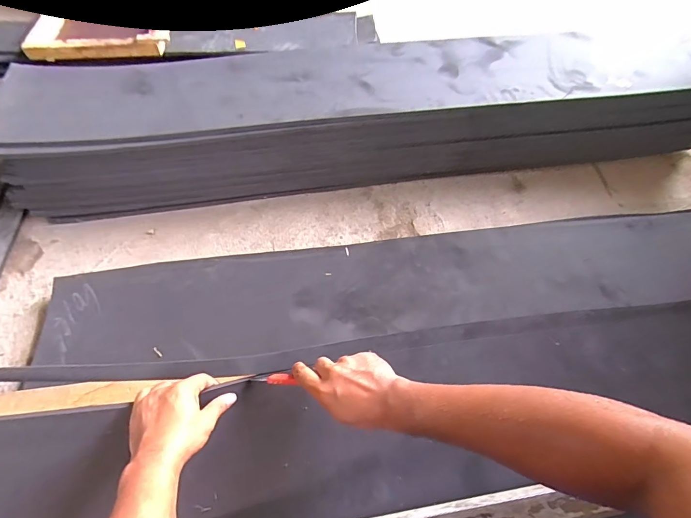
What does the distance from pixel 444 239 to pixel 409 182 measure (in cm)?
21.8

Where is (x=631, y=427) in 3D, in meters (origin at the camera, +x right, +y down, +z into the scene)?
(0.217, 0.128, 0.275)

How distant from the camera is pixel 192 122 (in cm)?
83.7

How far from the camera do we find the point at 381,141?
88.3cm

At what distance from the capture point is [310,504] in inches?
22.40

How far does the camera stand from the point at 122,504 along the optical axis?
37.1 cm

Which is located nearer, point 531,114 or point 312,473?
point 312,473

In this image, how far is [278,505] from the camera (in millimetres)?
570

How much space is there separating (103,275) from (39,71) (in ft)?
1.654

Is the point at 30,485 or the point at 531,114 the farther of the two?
the point at 531,114

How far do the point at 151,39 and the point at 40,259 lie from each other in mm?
726

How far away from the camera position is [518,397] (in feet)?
1.114

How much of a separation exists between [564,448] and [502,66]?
889 mm

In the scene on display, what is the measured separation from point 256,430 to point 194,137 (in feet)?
2.036

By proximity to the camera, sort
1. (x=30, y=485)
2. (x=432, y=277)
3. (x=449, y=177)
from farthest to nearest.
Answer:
(x=449, y=177), (x=432, y=277), (x=30, y=485)

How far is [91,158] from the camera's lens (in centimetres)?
84.6

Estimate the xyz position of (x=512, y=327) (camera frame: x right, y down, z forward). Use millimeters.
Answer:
(291, 120, 643)

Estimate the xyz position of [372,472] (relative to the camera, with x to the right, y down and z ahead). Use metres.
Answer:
(0.042, 0.332, 0.569)

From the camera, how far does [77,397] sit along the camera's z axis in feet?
2.243

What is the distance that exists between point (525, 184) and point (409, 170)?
30.3 cm

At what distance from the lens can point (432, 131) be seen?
0.901m

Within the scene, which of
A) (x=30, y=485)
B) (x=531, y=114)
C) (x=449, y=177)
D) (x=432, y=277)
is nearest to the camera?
(x=30, y=485)

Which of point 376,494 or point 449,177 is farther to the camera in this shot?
point 449,177
